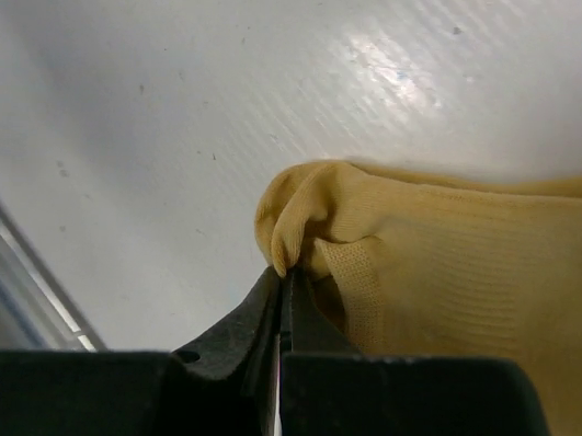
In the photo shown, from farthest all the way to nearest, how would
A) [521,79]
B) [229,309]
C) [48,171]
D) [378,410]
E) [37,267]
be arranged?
[37,267] > [48,171] > [229,309] > [521,79] > [378,410]

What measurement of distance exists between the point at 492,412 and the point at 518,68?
9.3 cm

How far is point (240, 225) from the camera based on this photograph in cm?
17.0

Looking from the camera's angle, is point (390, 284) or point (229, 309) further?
point (229, 309)

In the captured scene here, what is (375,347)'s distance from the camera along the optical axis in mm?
140

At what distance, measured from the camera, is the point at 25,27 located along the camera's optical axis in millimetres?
207

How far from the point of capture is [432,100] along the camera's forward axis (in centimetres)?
11.3

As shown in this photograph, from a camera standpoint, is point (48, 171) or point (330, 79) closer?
point (330, 79)

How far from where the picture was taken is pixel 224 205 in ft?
0.56

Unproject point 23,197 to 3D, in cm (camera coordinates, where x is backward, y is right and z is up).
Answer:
(-27.0, -16.7, 1.3)

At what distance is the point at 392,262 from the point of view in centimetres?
13.0

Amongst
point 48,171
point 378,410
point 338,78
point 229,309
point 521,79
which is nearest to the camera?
point 378,410

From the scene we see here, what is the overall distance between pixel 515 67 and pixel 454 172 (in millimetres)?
29

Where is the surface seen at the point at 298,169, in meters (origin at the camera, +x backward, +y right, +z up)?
(-0.140, 0.003, 0.016)

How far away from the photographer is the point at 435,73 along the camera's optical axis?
0.11 m

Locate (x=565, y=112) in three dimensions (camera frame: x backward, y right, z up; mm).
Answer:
(-97, 63, 24)

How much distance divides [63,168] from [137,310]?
0.09 m

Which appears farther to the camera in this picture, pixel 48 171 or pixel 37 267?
pixel 37 267

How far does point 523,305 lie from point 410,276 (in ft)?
0.10

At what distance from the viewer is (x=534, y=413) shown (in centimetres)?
3.1

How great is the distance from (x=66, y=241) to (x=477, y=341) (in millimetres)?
233

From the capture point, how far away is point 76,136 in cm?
21.4

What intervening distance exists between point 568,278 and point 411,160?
0.163 ft
